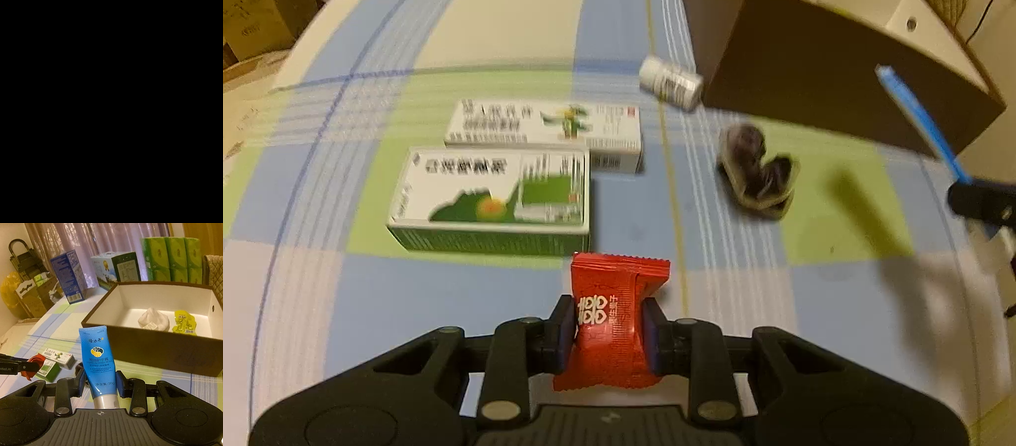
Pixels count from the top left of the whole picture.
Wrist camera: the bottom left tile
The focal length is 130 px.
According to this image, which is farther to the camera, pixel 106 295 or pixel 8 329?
pixel 8 329

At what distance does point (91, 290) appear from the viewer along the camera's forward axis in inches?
29.90

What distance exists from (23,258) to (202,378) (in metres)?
2.32

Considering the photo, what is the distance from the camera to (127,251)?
1280 mm

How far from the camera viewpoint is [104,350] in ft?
0.50

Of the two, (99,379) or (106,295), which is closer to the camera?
(99,379)

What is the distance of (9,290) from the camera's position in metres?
1.19

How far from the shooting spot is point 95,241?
4.053ft

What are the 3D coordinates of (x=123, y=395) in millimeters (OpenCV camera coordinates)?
(10, 47, 92)

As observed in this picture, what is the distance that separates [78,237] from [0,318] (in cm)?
148.9

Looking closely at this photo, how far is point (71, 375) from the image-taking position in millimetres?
334

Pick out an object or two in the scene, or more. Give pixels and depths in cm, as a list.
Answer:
- brown box [166,351]: 24.2 cm
- white wad [154,322]: 36.0 cm
- blue hand cream tube [97,359]: 14.5 cm
- yellow packet [183,323]: 35.4 cm

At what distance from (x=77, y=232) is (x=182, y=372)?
173.5cm

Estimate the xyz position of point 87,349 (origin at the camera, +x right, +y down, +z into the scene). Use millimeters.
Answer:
(-28, 18, 153)

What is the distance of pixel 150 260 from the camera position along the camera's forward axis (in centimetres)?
41.7

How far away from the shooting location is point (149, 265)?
435mm

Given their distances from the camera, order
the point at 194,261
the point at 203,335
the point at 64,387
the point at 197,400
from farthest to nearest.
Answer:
the point at 194,261 → the point at 203,335 → the point at 64,387 → the point at 197,400

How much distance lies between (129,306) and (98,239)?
1238mm
